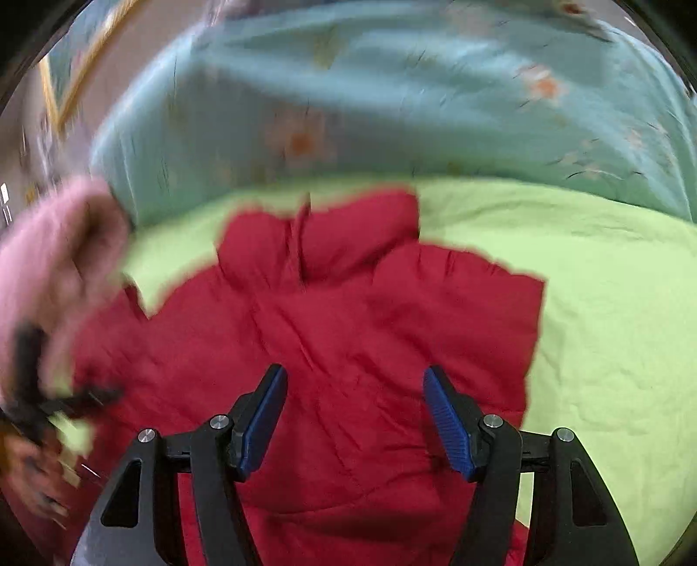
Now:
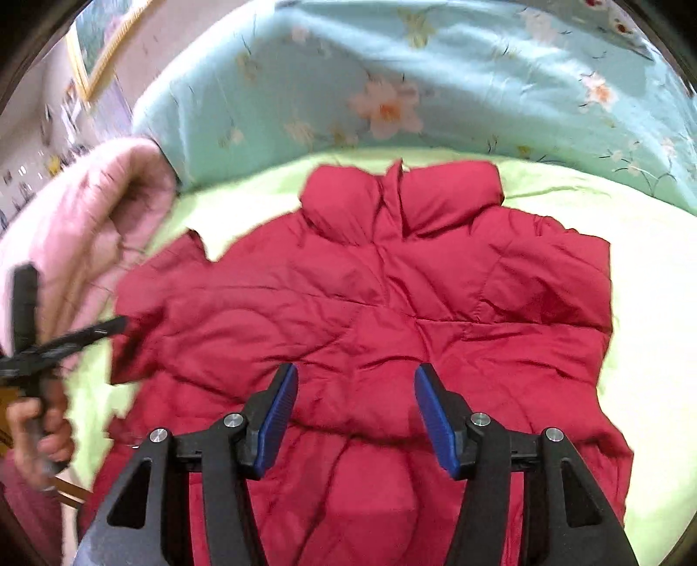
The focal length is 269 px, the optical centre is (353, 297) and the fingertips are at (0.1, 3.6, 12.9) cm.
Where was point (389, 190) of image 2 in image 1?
[293, 234]
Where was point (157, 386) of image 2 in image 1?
[109, 433]
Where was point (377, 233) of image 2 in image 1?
[280, 282]
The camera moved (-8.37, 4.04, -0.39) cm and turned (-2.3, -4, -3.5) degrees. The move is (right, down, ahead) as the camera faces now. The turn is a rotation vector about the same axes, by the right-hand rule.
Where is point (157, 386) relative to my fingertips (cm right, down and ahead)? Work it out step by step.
Match in image 1: (109, 433)
Lens distortion: too large to triangulate
Depth by eye ≈ 23.2 cm
Right of the camera ≈ -22.2 cm
Down from the camera ≈ 10.0 cm
From the fingertips = (right, down, depth) - fingertips = (-22.2, 10.0, 23.2) - (0.1, 3.6, 12.9) = (-22.3, 6.4, 10.3) cm
Would the fingertips close on that exact spot? no
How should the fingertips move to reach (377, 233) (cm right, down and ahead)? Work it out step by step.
Match in image 1: (280, 282)
Lens distortion: small
With the camera's turn undone = (280, 282) rotated by (2.3, 4, 3.5) degrees = (301, 268)
Disparity in x = 301 - 377 = -76 px
Pixels from centre = 301 - 353 = -52 px
Depth = (focal length × move right - pixels from centre × move ahead) / disparity = (269 × (-8.37) - (-52) × (-0.39)) / (-76) = (-2251.53 - 20.28) / (-76) = -2271.81 / (-76) = 29.9 cm
Right of the camera ≈ 2.7 cm
Down from the camera ≈ -7.3 cm
From the fingertips = (right, down, depth) - fingertips = (2.7, -7.3, 29.9) - (0.1, 3.6, 12.9) = (2.6, -10.9, 17.0) cm
Would the fingertips close on that exact spot? no
